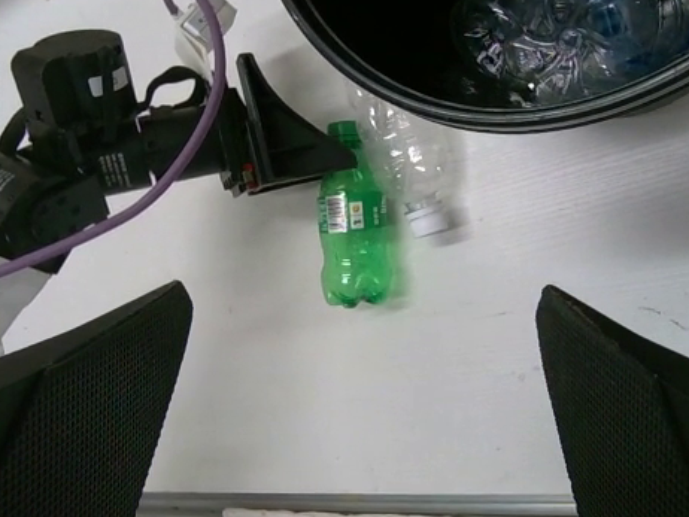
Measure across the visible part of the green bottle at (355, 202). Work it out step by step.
True size ≈ 15.8 cm
Opposite edges: (352, 122), (360, 301)
Size in the image = √((360 - 352)² + (301 - 122)²) = 179 px
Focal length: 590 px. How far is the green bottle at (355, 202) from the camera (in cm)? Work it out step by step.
Depth = focal length · true size / size in the image = 590 · 15.8 / 179 = 52.1 cm
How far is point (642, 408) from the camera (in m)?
0.087
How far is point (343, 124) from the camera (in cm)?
51.9
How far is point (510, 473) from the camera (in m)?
0.502
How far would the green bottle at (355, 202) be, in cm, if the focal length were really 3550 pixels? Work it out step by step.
Depth = focal length · true size / size in the image = 3550 · 15.8 / 179 = 313.4 cm
